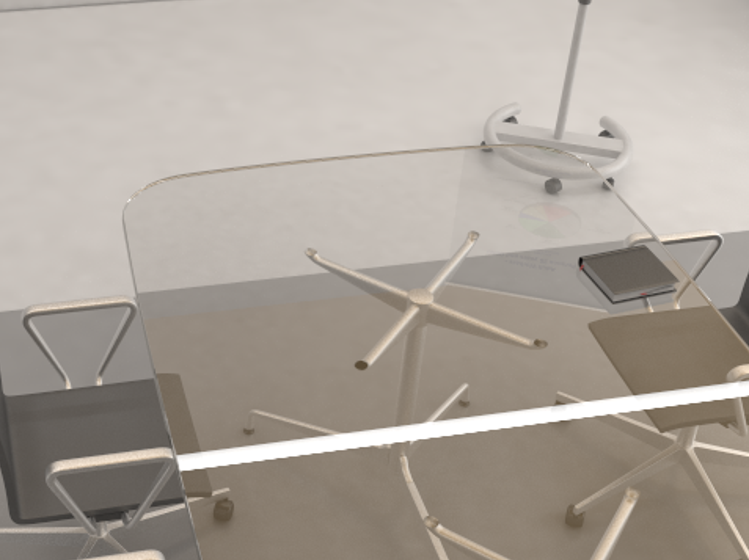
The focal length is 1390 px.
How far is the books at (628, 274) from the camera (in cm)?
340.7
